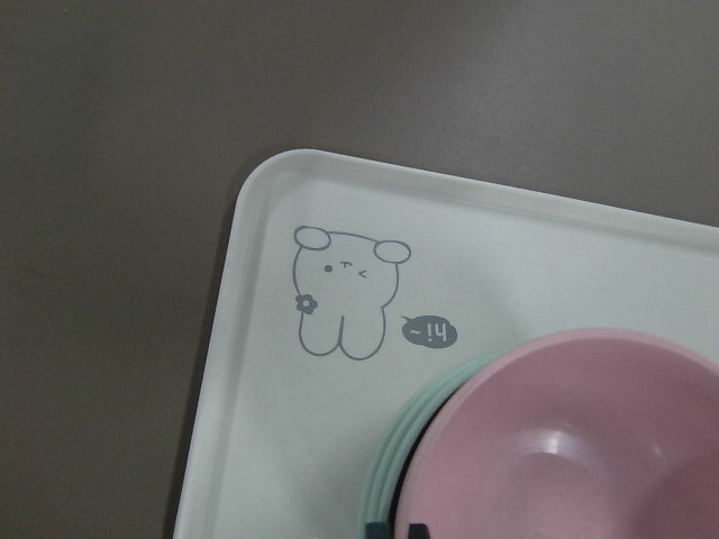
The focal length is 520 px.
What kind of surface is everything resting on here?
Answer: A plain grey-brown surface
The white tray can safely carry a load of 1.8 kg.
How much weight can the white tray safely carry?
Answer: The white tray can safely carry 1.8 kg.
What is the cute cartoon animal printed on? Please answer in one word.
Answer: Tray
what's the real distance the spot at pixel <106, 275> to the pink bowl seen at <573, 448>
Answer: 8.7 inches
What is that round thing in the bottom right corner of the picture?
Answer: It is a pink bowl.
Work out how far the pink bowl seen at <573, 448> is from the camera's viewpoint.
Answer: 8.6 inches
